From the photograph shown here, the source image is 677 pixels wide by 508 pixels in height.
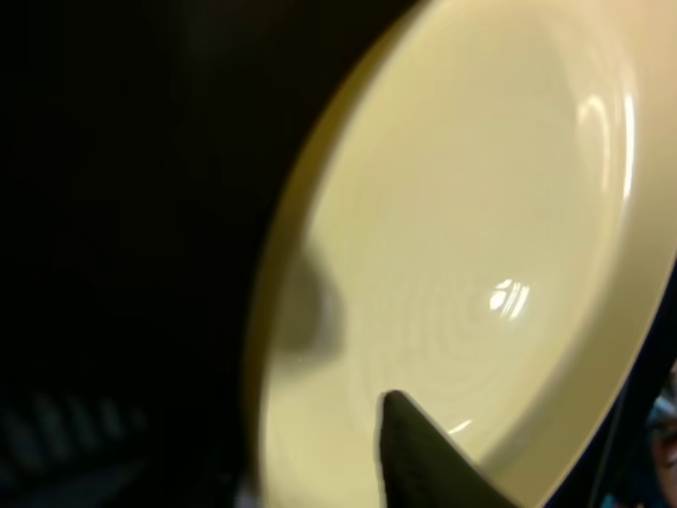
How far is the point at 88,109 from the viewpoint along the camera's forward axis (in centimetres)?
5.9

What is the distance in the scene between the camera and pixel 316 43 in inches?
3.36

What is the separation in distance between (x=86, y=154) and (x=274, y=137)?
3.4 cm

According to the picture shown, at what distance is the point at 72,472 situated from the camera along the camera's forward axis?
71 millimetres

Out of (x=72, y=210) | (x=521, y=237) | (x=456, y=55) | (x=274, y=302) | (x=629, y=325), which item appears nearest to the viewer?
(x=72, y=210)

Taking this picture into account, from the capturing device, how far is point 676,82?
14.7 cm

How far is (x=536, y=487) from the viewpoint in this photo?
6.61 inches

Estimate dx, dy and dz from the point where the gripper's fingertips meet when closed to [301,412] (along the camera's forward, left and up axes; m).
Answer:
(0.014, 0.000, -0.004)

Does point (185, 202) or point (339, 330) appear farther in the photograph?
point (339, 330)

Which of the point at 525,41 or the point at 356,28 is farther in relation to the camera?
the point at 525,41

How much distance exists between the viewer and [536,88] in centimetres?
13.0

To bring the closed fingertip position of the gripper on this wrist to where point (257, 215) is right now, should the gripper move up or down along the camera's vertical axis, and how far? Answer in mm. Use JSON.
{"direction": "up", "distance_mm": 41}

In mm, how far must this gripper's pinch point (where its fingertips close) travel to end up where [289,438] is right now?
16

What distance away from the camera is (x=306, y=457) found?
113 millimetres

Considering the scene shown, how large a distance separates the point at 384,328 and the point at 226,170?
0.202 feet

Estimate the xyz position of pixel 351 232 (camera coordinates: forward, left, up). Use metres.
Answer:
(0.105, -0.003, 0.005)

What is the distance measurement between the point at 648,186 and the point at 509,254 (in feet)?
0.214

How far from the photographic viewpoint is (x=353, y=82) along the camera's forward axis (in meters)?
0.094

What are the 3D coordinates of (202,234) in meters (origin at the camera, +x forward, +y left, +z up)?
(0.078, 0.024, 0.003)

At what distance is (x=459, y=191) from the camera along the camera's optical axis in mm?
123

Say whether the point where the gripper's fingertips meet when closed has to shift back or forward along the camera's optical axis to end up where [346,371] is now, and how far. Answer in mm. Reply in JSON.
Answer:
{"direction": "forward", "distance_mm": 20}

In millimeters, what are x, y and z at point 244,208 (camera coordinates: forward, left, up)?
(83, 17, 8)

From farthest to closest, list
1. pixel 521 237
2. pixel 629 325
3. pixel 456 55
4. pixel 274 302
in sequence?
1. pixel 629 325
2. pixel 521 237
3. pixel 456 55
4. pixel 274 302

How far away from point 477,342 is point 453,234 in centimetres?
4.0

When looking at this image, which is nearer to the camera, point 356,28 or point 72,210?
point 72,210

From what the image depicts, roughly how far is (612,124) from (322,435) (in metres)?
0.131

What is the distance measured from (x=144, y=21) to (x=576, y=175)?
0.447 feet
